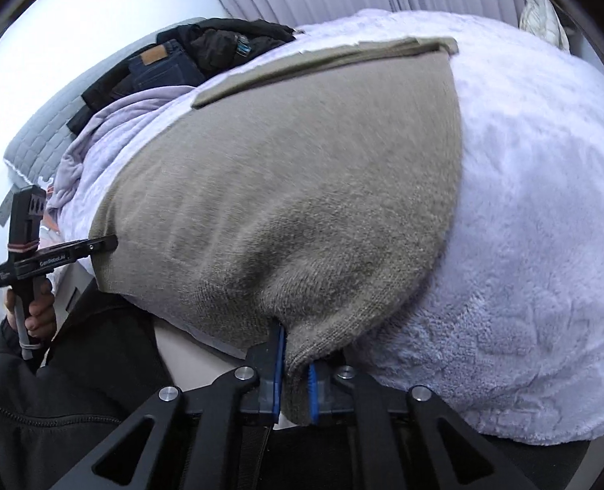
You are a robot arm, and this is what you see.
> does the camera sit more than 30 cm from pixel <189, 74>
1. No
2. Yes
2
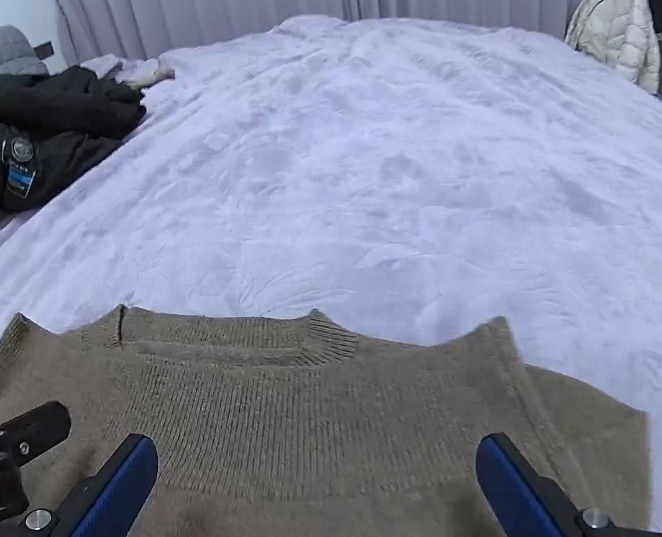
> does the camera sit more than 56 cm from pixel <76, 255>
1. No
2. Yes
1
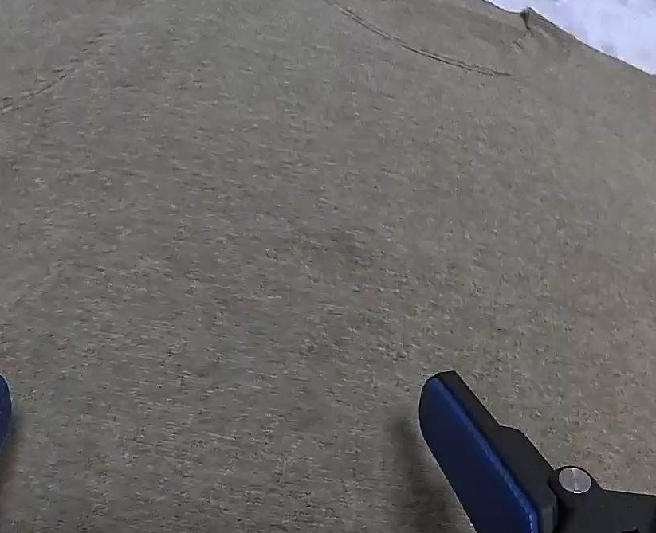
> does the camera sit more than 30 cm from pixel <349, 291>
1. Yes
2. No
2
